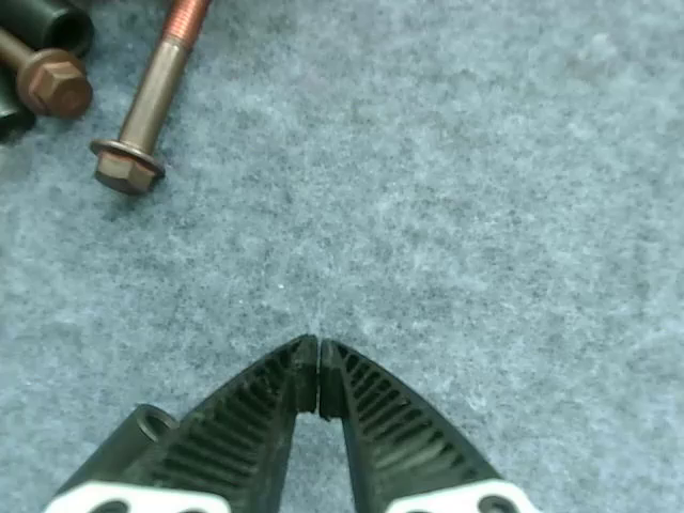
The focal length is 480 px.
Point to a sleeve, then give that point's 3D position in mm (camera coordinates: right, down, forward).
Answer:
(44, 16), at (-90, -70, 139)

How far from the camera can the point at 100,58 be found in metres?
0.153

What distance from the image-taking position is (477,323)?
0.454ft

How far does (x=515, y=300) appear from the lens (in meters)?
0.139

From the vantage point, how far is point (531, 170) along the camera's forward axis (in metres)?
0.144

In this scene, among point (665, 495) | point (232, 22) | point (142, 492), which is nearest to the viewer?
point (142, 492)

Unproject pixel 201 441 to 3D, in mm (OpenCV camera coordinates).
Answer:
(-28, 33, 87)

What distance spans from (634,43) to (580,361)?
0.100 m

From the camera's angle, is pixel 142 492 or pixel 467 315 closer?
pixel 142 492

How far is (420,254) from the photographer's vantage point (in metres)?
0.141

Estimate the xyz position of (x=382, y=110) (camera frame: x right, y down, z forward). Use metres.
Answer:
(0.009, -0.045, 0.148)

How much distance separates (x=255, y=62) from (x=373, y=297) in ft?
0.268

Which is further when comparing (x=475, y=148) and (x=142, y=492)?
(x=475, y=148)

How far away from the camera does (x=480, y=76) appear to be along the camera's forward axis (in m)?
0.149

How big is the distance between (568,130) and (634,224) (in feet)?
0.111

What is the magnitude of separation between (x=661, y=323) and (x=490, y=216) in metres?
0.057

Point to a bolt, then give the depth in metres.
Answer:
(151,107), 0.140 metres

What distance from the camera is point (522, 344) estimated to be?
13.8cm

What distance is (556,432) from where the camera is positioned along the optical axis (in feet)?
0.439
